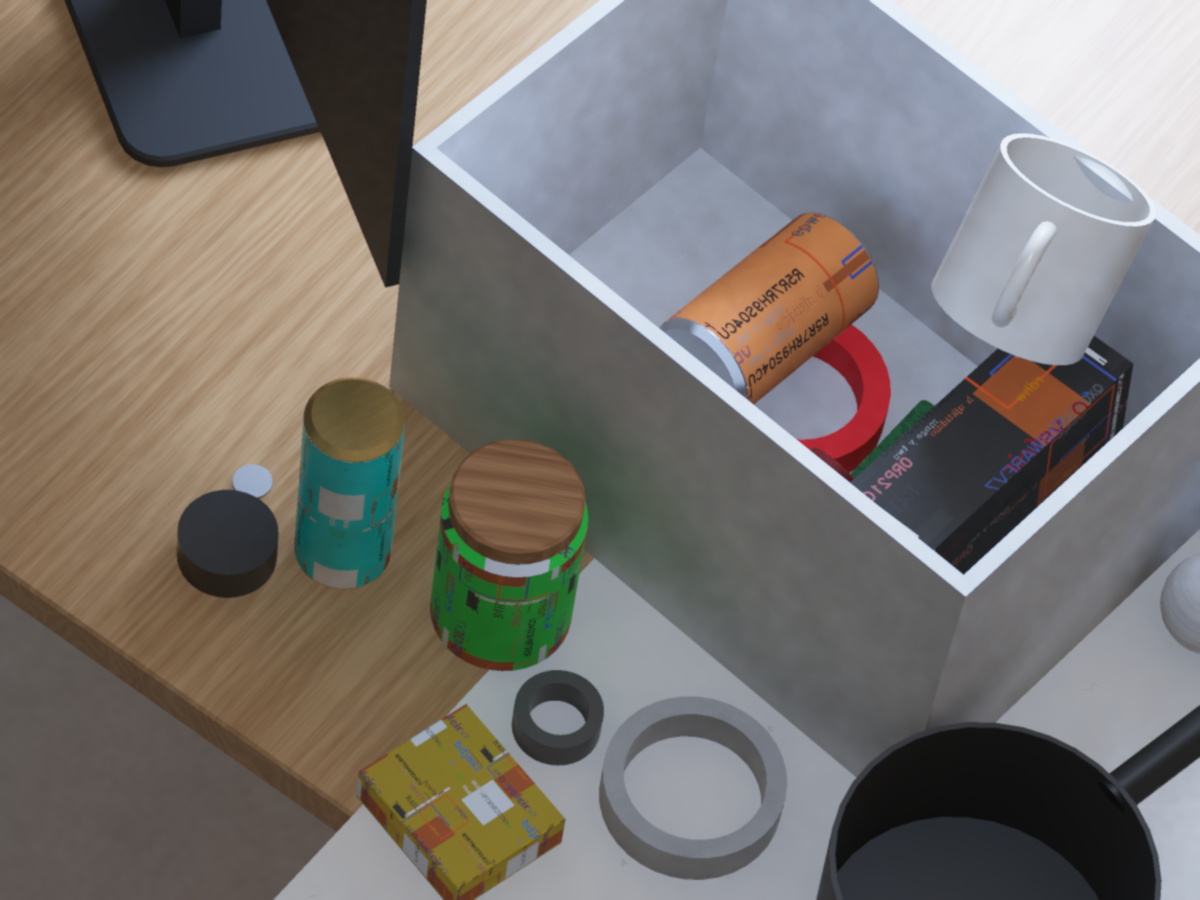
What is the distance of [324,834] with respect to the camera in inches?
130.22

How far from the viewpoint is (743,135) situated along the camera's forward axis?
8.532 feet

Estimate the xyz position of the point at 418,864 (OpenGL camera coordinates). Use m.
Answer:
(-0.095, -0.216, -2.357)

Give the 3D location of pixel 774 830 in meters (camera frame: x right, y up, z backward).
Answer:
(0.092, -0.201, -2.386)

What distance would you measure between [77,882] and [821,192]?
969 mm

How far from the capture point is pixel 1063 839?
238.8 centimetres

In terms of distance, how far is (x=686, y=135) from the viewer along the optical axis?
261.2 cm

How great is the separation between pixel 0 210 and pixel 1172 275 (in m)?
0.671

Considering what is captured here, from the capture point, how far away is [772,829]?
2.376 metres

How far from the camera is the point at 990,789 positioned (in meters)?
2.382

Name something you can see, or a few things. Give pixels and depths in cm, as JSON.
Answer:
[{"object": "mug", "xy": [1040, 252], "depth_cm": 229.1}, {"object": "box", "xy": [460, 807], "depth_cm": 235.4}]

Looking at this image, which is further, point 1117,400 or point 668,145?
point 668,145

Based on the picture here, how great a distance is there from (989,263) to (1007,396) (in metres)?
0.087

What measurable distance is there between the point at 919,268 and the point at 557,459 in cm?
29.6

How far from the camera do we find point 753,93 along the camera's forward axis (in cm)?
256.7

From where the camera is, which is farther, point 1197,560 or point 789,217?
point 789,217

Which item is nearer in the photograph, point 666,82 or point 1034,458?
point 1034,458

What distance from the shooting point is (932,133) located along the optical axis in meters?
2.466
